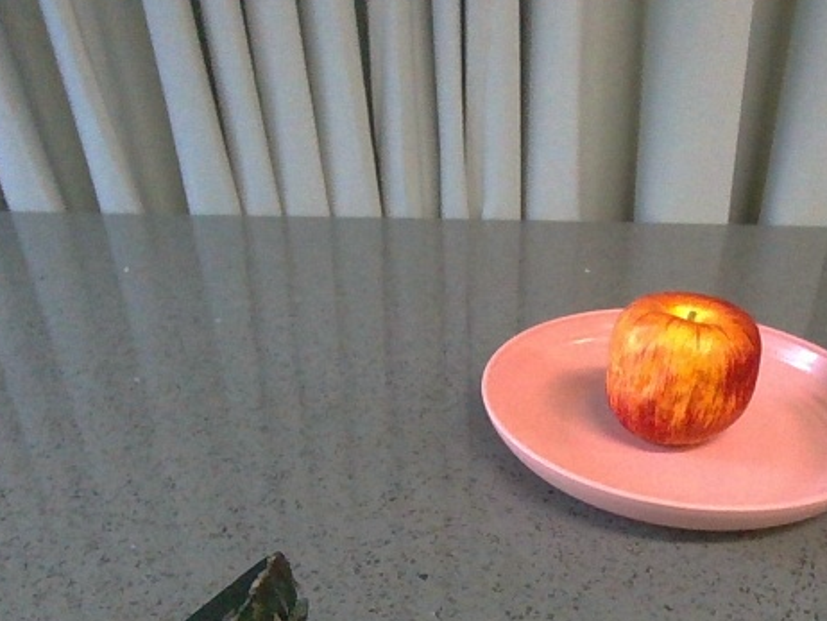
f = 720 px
To tow the plate located at (815, 437) toward the nearer side edge of the picture, do you pull it left? Answer: no
For the part of the plate located at (815, 437) to be kept by the crop, which half of the frame should be trimmed off, right or left? Answer: left
